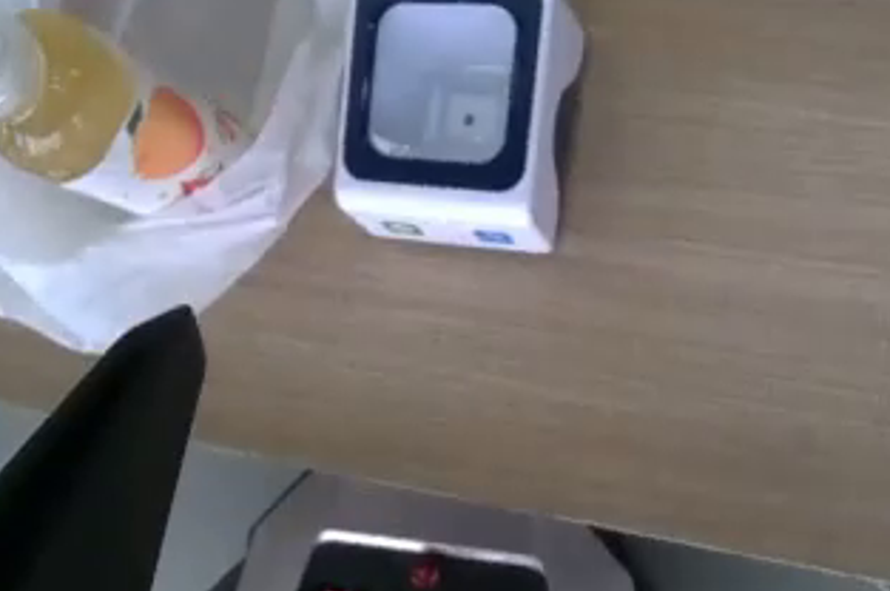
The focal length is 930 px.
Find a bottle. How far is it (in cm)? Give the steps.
Position in the image: (89, 126)
Edge pixels: (29, 170), (108, 42)
Apparent size = √((108 − 29)² + (170 − 42)²) = 150 px
True size ≈ 6.1 cm
Distance = focal length × true size / apparent size = 930 × 6.1 / 150 = 37.8 cm
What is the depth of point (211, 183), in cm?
41.7
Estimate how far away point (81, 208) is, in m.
0.431
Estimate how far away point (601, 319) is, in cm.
43.3
